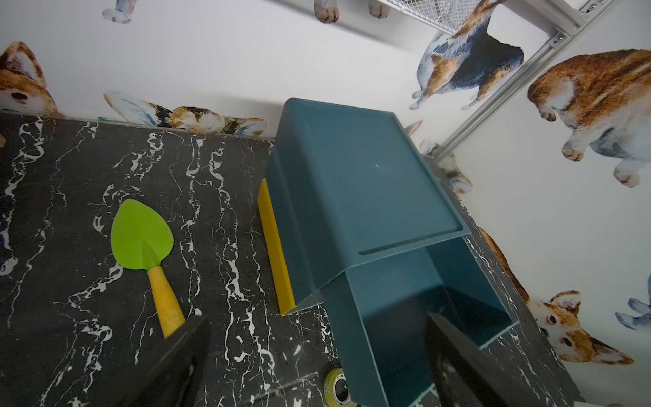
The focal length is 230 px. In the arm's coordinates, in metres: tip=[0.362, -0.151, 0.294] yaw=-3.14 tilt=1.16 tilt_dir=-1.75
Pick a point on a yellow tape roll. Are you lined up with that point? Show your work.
Yellow tape roll: pixel (335, 389)
Going straight down, the gripper lands at: (236, 366)
Error right in the image: about 0.144 m
Error up in the image: about -0.022 m
Image right, in the arm's axes = (cos(yaw), sin(yaw)) = (cos(-3.14), sin(-3.14)) = (-1.000, -0.002)
Image up, in the arm's axes = (-sin(yaw), cos(yaw)) = (0.002, -1.000)
Move = error right * image right + error up * image up = 0.144 * (-1.000, -0.002) + (-0.022) * (0.002, -1.000) = (-0.144, 0.022) m
New position = tip + move = (0.362, -0.151) + (-0.144, 0.022) = (0.218, -0.129) m
Distance to move = sqrt((-0.144)^2 + 0.022^2) = 0.146 m
Lined up (within 0.02 m)? 0.146 >= 0.02, so no
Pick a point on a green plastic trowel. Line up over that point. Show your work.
Green plastic trowel: pixel (141, 233)
Going straight down, the gripper lands at: (236, 366)
Error right in the image: about -0.168 m
Error up in the image: about 0.148 m
Image right, in the arm's axes = (cos(yaw), sin(yaw)) = (cos(-3.14), sin(-3.14)) = (-1.000, -0.002)
Image up, in the arm's axes = (-sin(yaw), cos(yaw)) = (0.002, -1.000)
Move = error right * image right + error up * image up = -0.168 * (-1.000, -0.002) + 0.148 * (0.002, -1.000) = (0.168, -0.148) m
New position = tip + move = (0.362, -0.151) + (0.168, -0.148) = (0.530, -0.299) m
Distance to move = sqrt(0.168^2 + (-0.148)^2) = 0.224 m
Lined up before moving (within 0.02 m)? 0.224 >= 0.02, so no
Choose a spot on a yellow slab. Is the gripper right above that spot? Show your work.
Yellow slab: pixel (272, 238)
Going straight down, the gripper lands at: (236, 366)
Error right in the image: about 0.016 m
Error up in the image: about 0.155 m
Image right, in the arm's axes = (cos(yaw), sin(yaw)) = (cos(-3.14), sin(-3.14)) = (-1.000, -0.002)
Image up, in the arm's axes = (-sin(yaw), cos(yaw)) = (0.002, -1.000)
Move = error right * image right + error up * image up = 0.016 * (-1.000, -0.002) + 0.155 * (0.002, -1.000) = (-0.016, -0.155) m
New position = tip + move = (0.362, -0.151) + (-0.016, -0.155) = (0.346, -0.306) m
Distance to move = sqrt((-0.016)^2 + (-0.155)^2) = 0.156 m
Lined up (within 0.02 m)? 0.156 >= 0.02, so no
